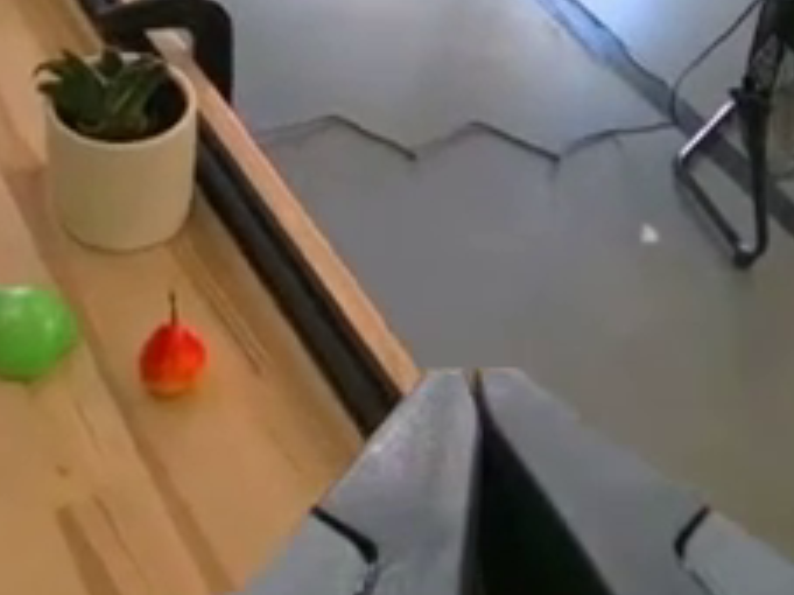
Select the object that is smaller in real life: the green fruit @ x=12, y=320 or the white potted plant.
the green fruit
what move in the camera's directions, left/right, up/down and forward/back, gets the green fruit @ x=12, y=320 to where the pot @ x=120, y=183 is?
4.4 centimetres to the right; 6.5 centimetres up; 3.2 centimetres forward
what's the camera-frame offset from the green fruit @ x=12, y=320 to the white potted plant @ x=120, y=96 (left/right, up/down, forward/back)?
4.3 centimetres to the right; 10.8 centimetres up; 3.3 centimetres forward
